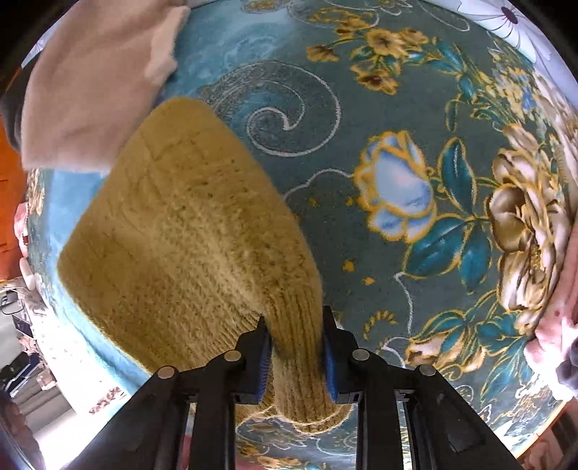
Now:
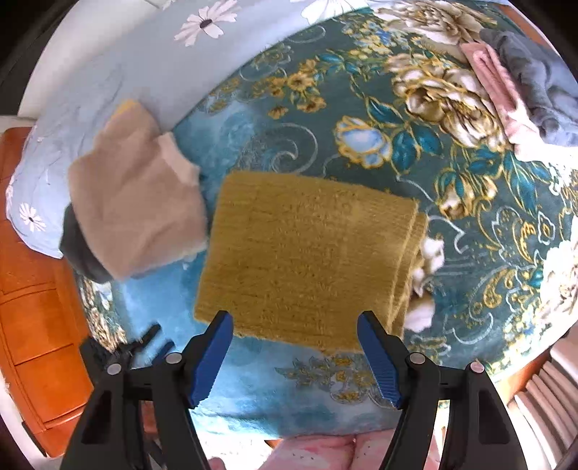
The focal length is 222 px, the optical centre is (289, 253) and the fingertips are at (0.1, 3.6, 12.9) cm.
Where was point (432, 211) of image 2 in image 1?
[396, 344]
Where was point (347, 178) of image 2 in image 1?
[332, 218]
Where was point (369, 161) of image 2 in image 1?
[382, 221]
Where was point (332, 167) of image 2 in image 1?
[325, 184]
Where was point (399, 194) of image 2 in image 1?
[378, 295]
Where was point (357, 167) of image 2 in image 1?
[358, 216]
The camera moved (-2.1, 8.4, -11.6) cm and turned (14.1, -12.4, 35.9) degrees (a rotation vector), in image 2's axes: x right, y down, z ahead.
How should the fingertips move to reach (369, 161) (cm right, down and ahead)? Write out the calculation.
Same point in image 1: (382, 221)
Lens distortion: too large to triangulate
Depth by eye ≈ 26.0 cm
Right of the camera ≈ 10.5 cm
Down from the camera ≈ -12.1 cm
From the fingertips = (right, down, depth) − fingertips = (10.5, -12.1, 26.0) − (0.1, 3.6, 12.9) = (10.4, -15.7, 13.1) cm
Would the fingertips close on that exact spot? no
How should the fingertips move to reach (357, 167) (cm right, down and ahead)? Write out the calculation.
Same point in image 1: (358, 216)
Lens distortion: too large to triangulate
Depth by eye ≈ 26.7 cm
Right of the camera ≈ 8.9 cm
Down from the camera ≈ -11.2 cm
From the fingertips = (right, down, depth) − fingertips = (8.9, -11.2, 26.7) − (0.1, 3.6, 12.9) = (8.8, -14.8, 13.8) cm
Would the fingertips close on that exact spot? no
